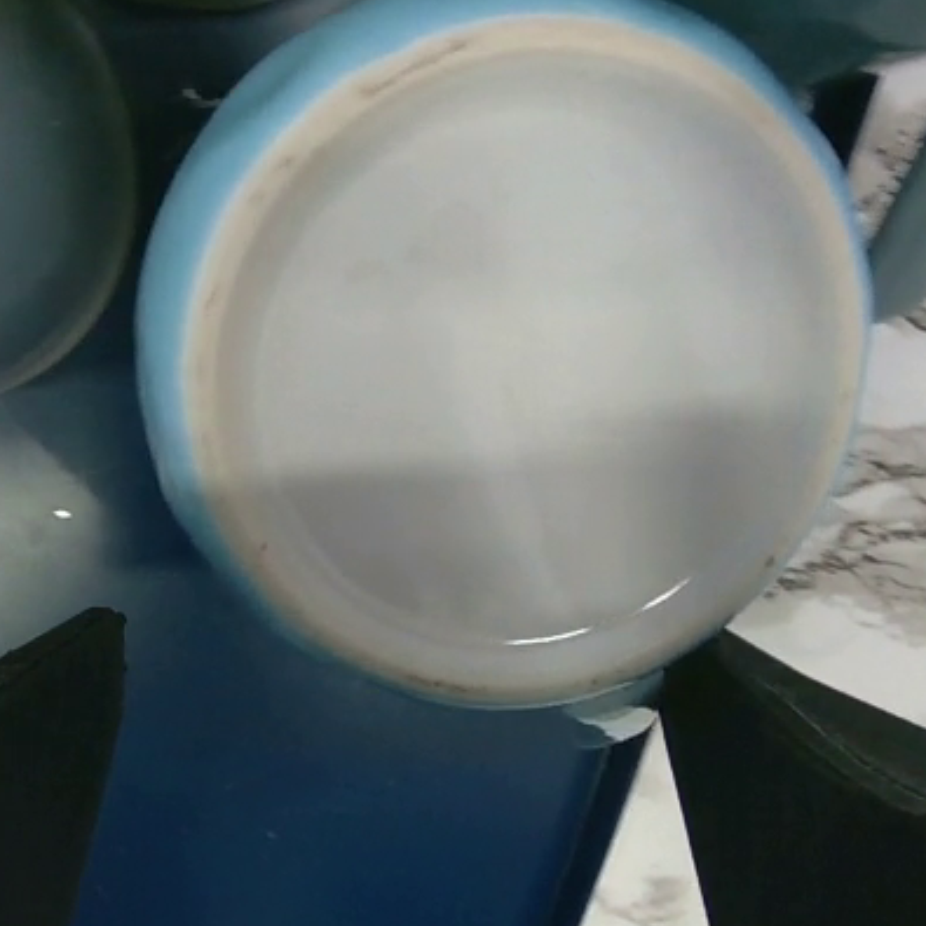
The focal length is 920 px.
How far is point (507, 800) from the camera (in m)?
0.220
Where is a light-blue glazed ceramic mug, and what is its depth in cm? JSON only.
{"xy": [502, 319], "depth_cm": 9.2}
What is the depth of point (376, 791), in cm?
21.3
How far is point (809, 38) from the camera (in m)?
0.097
